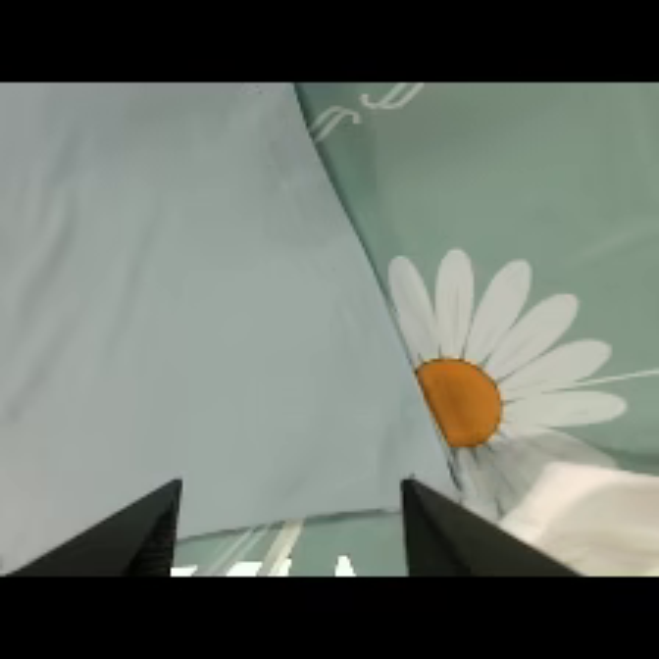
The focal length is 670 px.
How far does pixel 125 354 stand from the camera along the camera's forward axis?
1.101ft

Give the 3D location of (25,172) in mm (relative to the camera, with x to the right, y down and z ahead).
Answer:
(-123, -92, 320)

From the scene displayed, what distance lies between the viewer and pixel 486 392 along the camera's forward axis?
0.26 meters

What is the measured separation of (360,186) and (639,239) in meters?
0.10

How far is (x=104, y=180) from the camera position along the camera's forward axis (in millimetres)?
301

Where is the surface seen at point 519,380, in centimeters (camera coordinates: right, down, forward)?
(8.6, 0.5, 24.9)

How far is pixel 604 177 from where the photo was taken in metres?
0.21

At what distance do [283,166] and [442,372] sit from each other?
0.330 ft

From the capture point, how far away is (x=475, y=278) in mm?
243

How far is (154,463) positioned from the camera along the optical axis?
0.35 meters

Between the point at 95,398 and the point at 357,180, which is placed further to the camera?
the point at 95,398

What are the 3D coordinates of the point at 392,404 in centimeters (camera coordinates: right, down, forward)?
(4.4, 1.5, 27.7)

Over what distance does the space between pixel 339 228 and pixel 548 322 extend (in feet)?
0.28

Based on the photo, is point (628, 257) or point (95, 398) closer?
point (628, 257)

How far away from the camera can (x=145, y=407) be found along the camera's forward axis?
340 mm

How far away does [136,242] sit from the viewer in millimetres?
306

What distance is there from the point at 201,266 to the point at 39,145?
9.6 centimetres

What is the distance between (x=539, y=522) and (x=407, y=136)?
0.15m

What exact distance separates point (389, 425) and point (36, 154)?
203 mm

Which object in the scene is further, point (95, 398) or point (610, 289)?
point (95, 398)

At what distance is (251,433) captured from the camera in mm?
315
